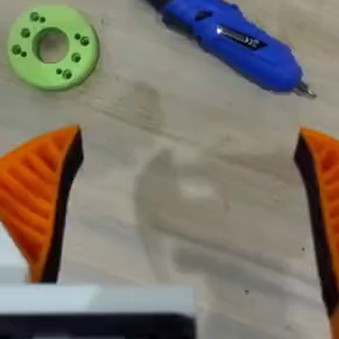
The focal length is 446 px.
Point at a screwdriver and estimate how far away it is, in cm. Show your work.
Pixel: (212, 25)
Endpoints: (208, 52), (237, 8)
Size in the image = √((237 − 208)² + (52 − 8)²) = 53 px
Real size ≈ 5.2 cm
Distance = focal length × real size / size in the image = 446 × 5.2 / 53 = 43.8 cm
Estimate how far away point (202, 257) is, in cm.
44.9
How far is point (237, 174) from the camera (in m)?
0.458
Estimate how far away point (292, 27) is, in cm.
47.5
